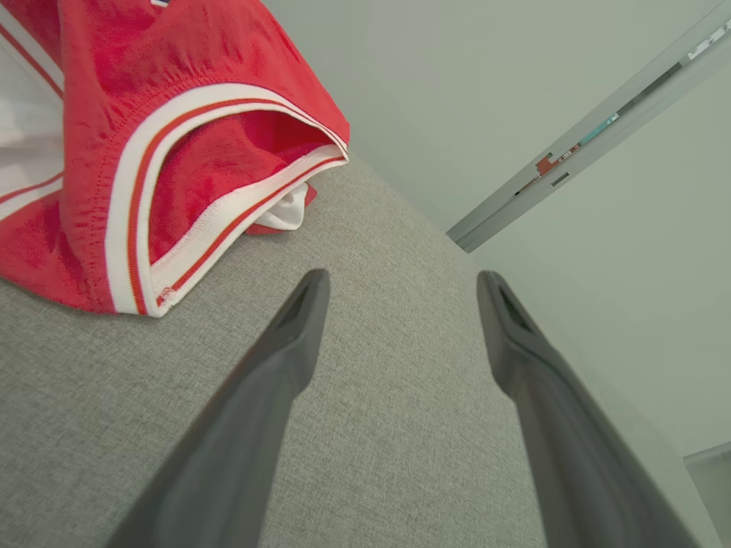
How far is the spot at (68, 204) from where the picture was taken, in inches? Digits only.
5.8
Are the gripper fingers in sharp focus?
No, they look slightly blurry
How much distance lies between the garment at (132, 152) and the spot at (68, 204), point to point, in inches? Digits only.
1.3
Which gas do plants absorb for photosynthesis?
Carbon dioxide
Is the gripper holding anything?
No, the gripper's jaws are empty.
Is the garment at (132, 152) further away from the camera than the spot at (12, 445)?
Yes.
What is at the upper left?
A piece of clothing
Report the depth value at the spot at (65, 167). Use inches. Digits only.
5.6
